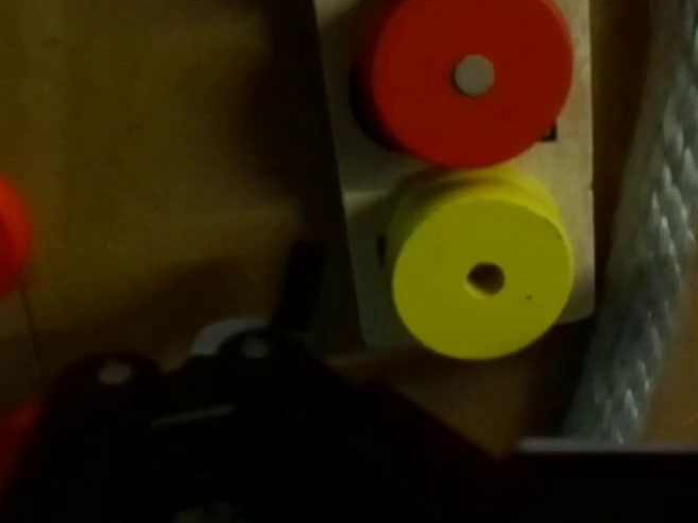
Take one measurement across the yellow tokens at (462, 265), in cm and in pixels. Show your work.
Real span ≈ 3.7 cm
Endpoints: (383, 274), (572, 255)
Span in pixels = √((572 − 383)² + (274 − 255)²) = 190 px
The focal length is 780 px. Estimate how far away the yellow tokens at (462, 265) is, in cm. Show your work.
Depth = focal length × real span / span in pixels = 780 × 3.7 / 190 = 15.2 cm
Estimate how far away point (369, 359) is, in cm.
19.4
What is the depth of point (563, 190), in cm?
16.6
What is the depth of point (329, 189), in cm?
17.6
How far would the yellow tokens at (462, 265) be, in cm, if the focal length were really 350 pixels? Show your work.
Depth = focal length × real span / span in pixels = 350 × 3.7 / 190 = 6.8 cm
